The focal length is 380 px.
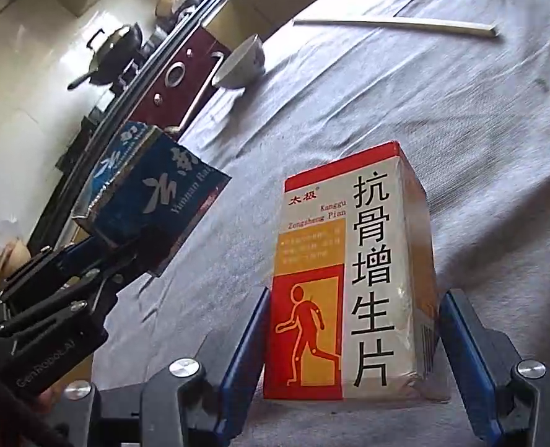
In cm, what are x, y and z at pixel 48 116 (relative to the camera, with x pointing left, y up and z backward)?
(96.2, 40.8, -133.5)

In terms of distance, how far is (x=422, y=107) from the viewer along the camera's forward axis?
27.1 centimetres

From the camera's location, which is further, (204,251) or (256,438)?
(204,251)

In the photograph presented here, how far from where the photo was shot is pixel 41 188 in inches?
49.91

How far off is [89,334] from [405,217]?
129 millimetres

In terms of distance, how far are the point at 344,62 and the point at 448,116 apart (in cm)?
22.0

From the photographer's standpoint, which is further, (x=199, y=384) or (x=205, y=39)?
(x=205, y=39)

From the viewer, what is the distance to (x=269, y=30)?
155.0cm

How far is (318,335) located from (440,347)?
3.8 cm

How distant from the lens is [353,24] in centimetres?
47.2

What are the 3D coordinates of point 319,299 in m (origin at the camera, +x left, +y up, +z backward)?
(-0.013, -0.022, -0.109)

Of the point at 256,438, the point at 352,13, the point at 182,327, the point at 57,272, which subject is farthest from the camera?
the point at 352,13

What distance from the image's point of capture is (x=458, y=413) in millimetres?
144

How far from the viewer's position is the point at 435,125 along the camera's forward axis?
25.0 cm

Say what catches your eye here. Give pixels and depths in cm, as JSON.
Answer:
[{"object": "orange-and-white box", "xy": [353, 271], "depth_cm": 10.6}]

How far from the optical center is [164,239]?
0.655 ft

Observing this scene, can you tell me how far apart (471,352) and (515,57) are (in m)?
0.236

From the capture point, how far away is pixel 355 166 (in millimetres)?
124
